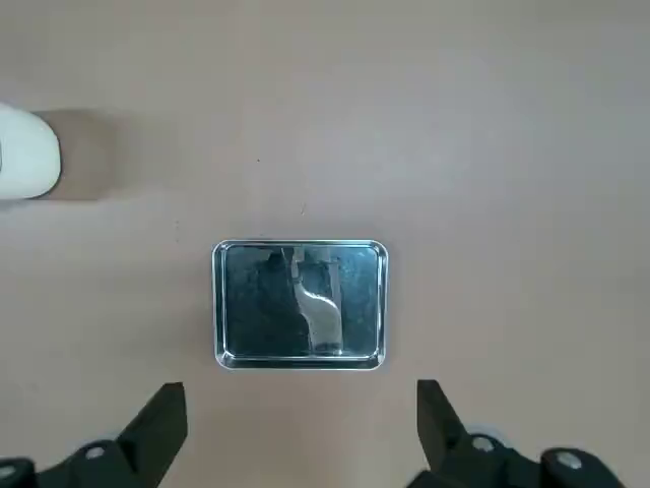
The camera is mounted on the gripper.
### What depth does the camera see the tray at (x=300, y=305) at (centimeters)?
Looks like 61.6 cm.

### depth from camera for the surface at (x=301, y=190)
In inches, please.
It's 23.7 in away.

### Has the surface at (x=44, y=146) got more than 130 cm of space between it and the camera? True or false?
false

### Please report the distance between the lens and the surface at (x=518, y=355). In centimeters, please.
Looks like 63.0 cm.

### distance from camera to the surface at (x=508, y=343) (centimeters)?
It's about 62.8 cm away.

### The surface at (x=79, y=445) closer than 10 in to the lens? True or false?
false

